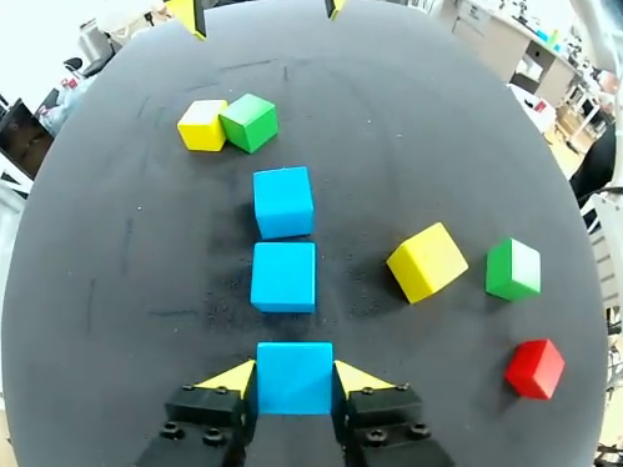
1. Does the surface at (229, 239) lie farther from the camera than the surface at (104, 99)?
No.
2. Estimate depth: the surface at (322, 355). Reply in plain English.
96mm from the camera.
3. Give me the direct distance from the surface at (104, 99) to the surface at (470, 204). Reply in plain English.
Estimated: 454mm.
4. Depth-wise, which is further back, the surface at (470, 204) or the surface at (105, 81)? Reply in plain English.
Farther: the surface at (105, 81)
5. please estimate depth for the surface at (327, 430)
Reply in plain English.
113mm from the camera.
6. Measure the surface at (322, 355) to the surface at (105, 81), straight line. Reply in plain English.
Roughly 495mm in a straight line.
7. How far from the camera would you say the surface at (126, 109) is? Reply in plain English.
About 231mm.
